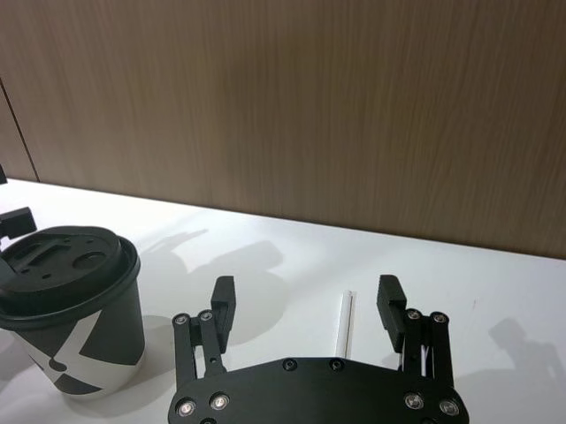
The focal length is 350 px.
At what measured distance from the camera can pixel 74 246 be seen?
0.769 ft

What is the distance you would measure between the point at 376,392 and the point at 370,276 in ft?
0.890

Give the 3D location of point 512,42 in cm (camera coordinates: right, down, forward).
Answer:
(20.0, -14.9, 30.2)

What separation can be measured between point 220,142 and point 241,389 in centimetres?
37.8

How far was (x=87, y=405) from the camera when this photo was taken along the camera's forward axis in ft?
0.807

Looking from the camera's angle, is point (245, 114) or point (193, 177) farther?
point (193, 177)

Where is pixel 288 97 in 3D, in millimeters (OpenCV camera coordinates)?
(5, -130, 393)

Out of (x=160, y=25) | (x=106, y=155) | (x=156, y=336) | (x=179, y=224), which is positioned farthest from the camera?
(x=106, y=155)

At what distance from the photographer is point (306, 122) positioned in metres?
0.399

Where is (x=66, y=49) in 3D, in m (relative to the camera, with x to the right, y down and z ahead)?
(-0.290, -0.216, 0.458)

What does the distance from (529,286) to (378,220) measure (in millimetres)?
168

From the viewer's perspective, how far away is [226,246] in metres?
0.418

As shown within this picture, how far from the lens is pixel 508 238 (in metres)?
0.385

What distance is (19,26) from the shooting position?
1.526 ft

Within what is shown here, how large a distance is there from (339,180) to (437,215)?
12.0 cm

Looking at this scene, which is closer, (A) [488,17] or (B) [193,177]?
(A) [488,17]

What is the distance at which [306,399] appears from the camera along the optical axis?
10.3 cm

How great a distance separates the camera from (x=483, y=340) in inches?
11.56

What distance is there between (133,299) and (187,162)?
0.907 feet

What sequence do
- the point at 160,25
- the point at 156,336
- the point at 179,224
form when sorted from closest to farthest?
the point at 156,336 → the point at 160,25 → the point at 179,224

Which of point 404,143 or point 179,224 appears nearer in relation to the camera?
point 404,143

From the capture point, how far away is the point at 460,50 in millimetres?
317

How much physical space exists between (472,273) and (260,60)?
1.068ft
